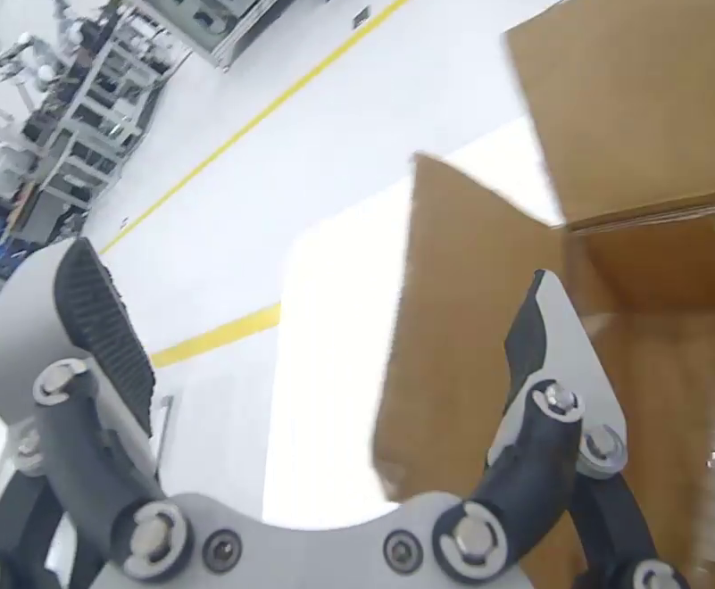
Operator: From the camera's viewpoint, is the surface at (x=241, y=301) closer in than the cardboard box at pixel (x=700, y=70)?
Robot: No
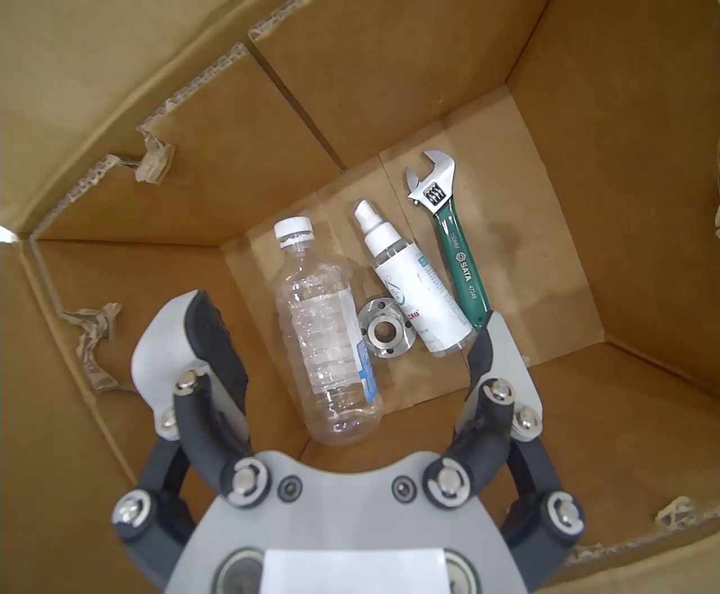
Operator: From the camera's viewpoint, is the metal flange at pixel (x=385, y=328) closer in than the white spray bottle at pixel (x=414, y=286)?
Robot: No
